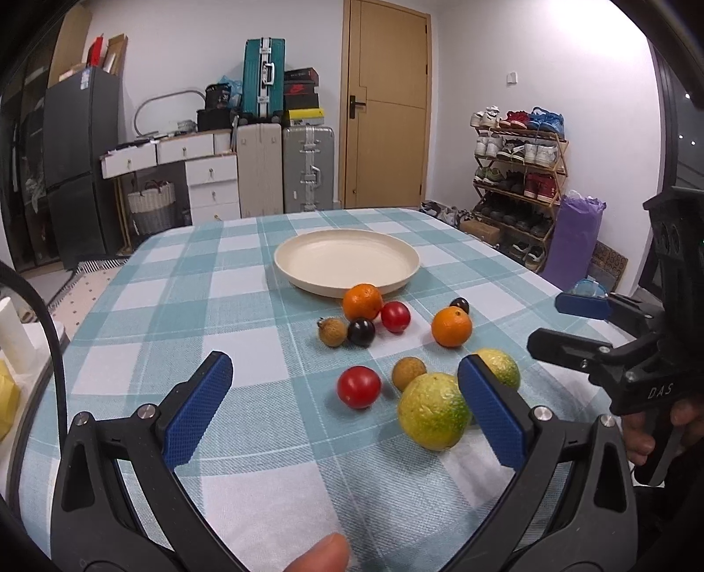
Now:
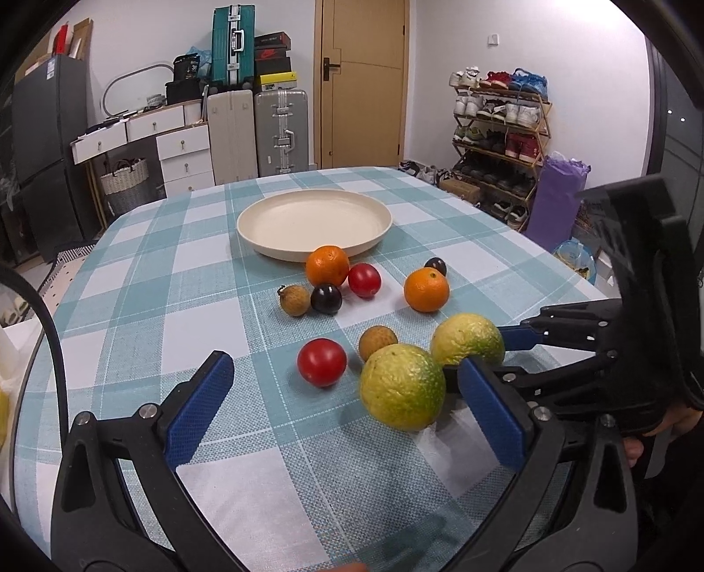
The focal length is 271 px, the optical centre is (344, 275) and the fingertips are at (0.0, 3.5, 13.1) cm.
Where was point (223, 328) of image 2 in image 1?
[262, 354]
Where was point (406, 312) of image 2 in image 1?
[433, 347]
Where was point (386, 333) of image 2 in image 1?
[417, 363]
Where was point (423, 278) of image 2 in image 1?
[449, 316]
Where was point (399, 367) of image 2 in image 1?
[436, 390]
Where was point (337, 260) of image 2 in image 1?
[372, 297]
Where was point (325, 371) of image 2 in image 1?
[363, 395]
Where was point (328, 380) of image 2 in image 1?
[365, 403]
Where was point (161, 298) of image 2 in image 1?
[199, 320]
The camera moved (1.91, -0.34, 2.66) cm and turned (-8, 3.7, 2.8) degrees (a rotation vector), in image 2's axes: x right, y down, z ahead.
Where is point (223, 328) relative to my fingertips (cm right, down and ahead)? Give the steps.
Match in image 1: (262, 354)
Lens distortion: too large to triangulate
Depth by eye ≈ 24.4 cm
Right of the camera ≈ -12.0 cm
Down from the camera ≈ 5.3 cm
From the fingertips = (right, down, depth) - fingertips = (-12.0, 5.3, 24.4) - (0.0, 3.5, 13.1) = (-12.0, 1.8, 11.3) cm
Between the fingers? no
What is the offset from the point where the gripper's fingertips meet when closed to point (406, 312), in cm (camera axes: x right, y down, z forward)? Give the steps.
Match in image 1: (433, 347)
Lens distortion: small
With the camera's turn undone = (433, 347) rotated by (8, -3.7, -2.8) degrees = (414, 303)
Disparity in y = 303 - 312 = -9 px, too small to triangulate
Depth by eye ≈ 27.1 cm
Right of the camera = (x - centre x) · depth / focal length = (406 - 344) · 27.1 / 271 = 6.2 cm
Down from the camera = (y - centre y) · depth / focal length = (312 - 275) · 27.1 / 271 = 3.7 cm
From the fingertips = (right, down, depth) - fingertips = (6.2, 3.7, 27.1) - (0.0, 3.5, 13.1) = (6.2, 0.2, 14.0) cm
Between the fingers? no
